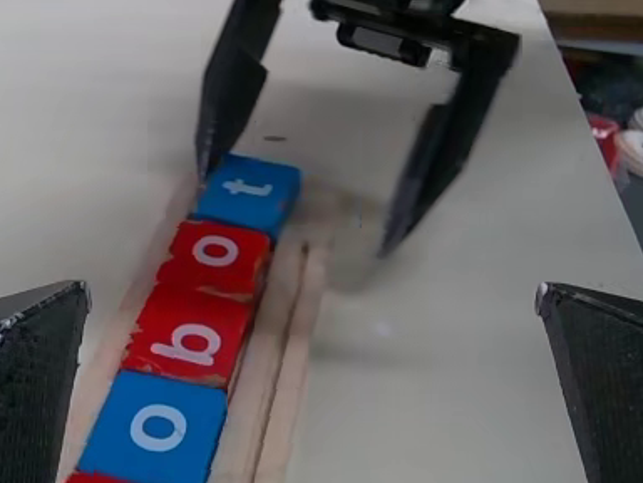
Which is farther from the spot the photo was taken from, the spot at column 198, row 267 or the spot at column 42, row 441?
The spot at column 198, row 267
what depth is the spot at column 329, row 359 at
Roughly 194 mm
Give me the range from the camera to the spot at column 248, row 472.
Roughly 160 mm
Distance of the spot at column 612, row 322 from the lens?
Roughly 86 mm
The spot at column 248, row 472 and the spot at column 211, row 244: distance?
Roughly 76 mm
